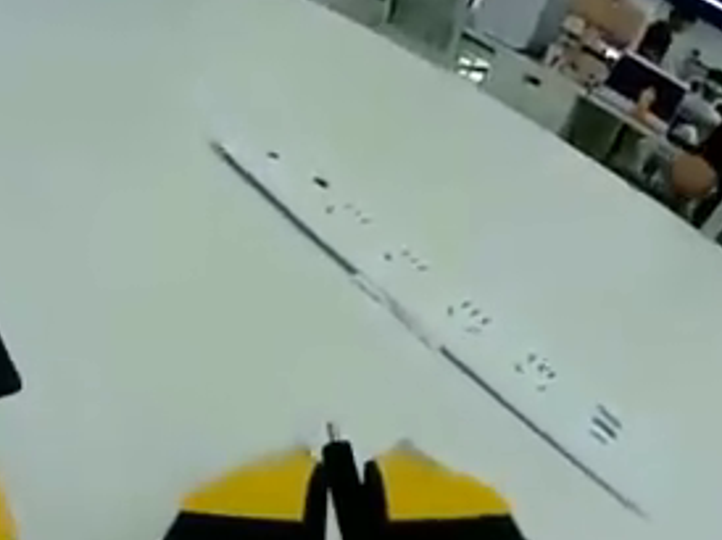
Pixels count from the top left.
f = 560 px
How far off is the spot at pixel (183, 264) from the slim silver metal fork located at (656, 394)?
This photo doesn't show any slim silver metal fork.
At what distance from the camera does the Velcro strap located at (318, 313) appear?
I don't see any Velcro strap in this image.
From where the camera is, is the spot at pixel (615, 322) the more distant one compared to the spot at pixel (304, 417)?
yes
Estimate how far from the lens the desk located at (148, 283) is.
I'd estimate 19.7 cm.
